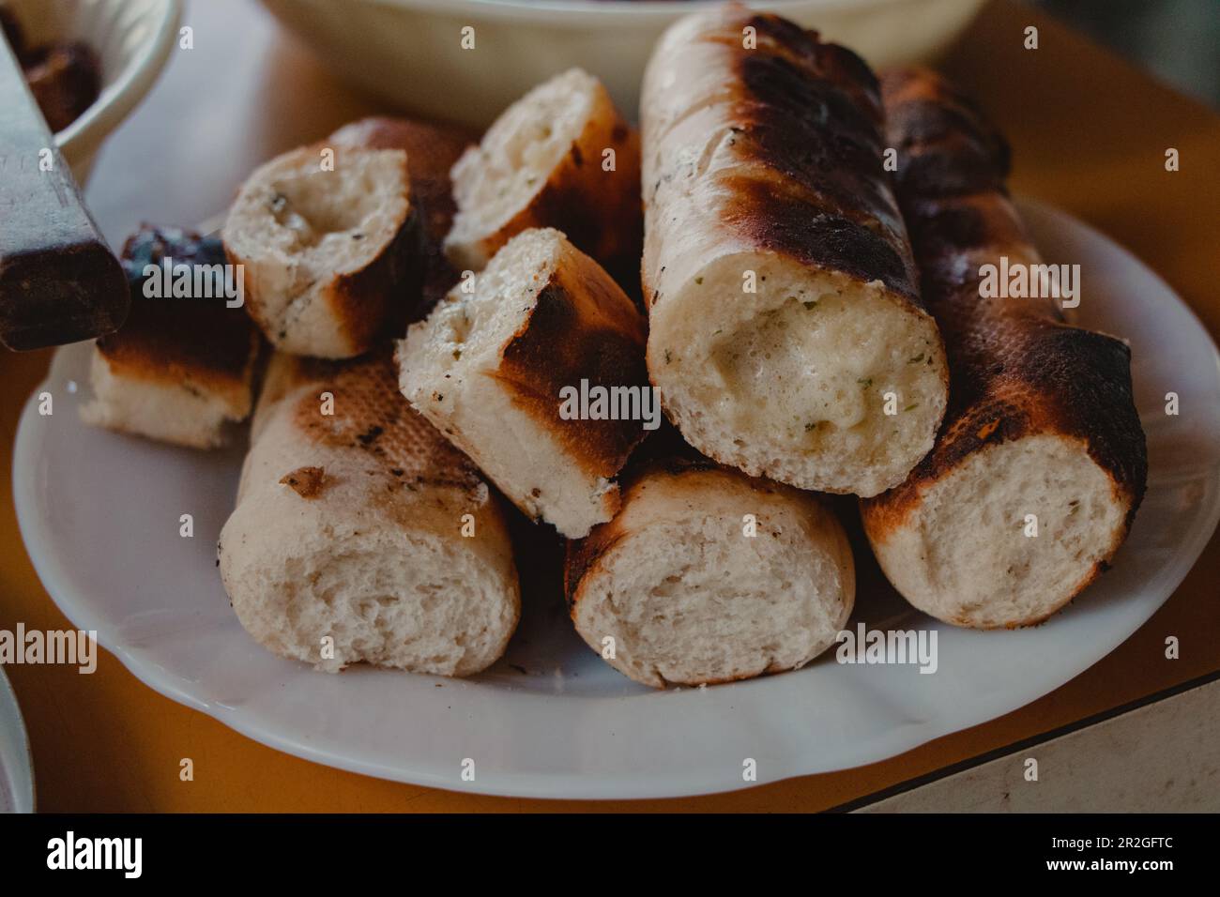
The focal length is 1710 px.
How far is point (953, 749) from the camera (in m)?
0.33
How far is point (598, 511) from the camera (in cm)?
32.6
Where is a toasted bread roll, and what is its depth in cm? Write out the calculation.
Position in the image: (1003, 398)
Edges: (935, 76), (1032, 622)
Span in pixels = √((1032 - 935)² + (622 - 76)²) = 555 px
Actual span ≈ 10.5 cm
Distance = focal length × actual span / span in pixels = 1710 × 10.5 / 555 = 32.4 cm
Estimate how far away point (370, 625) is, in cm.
33.0
